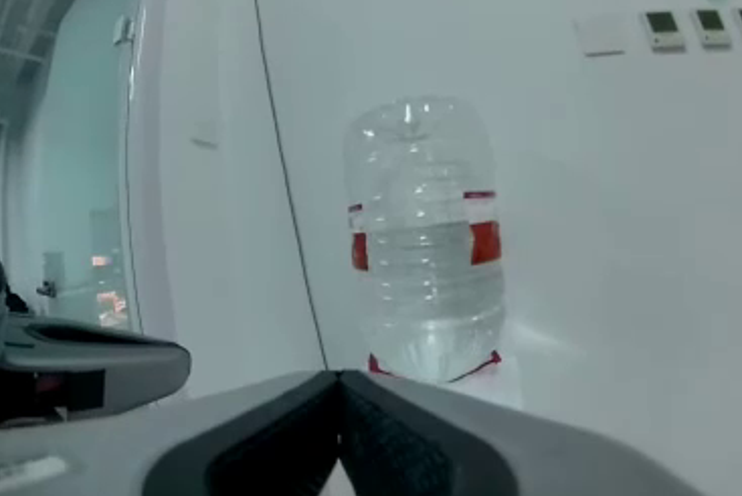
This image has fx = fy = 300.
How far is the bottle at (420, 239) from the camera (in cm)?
45.3
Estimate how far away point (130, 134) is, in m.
0.67
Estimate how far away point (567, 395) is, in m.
0.50
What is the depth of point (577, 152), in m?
0.51
